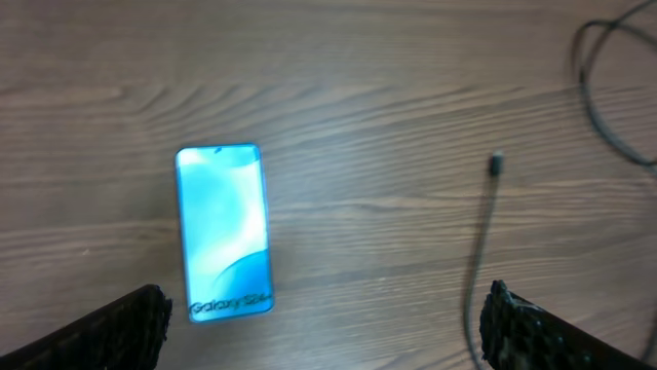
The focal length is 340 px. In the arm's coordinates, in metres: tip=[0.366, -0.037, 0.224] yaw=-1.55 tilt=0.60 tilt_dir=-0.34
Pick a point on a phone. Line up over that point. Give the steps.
Phone: at (222, 201)
Where the gripper would land: (270, 243)
Error right in the image: about -0.046 m
Error up in the image: about 0.038 m
Image right, in the arm's axes = (cos(yaw), sin(yaw)) = (cos(-1.55), sin(-1.55)) = (0.021, -1.000)
Image up, in the arm's axes = (-sin(yaw), cos(yaw)) = (1.000, 0.021)
Move = error right * image right + error up * image up = -0.046 * (0.021, -1.000) + 0.038 * (1.000, 0.021) = (0.037, 0.047) m
Goal = tip + move = (0.366, -0.037) + (0.037, 0.047) = (0.403, 0.010) m
Distance to move = sqrt(0.037^2 + 0.047^2) = 0.060 m
Lined up already (within 0.02 m)? 0.060 >= 0.02, so no
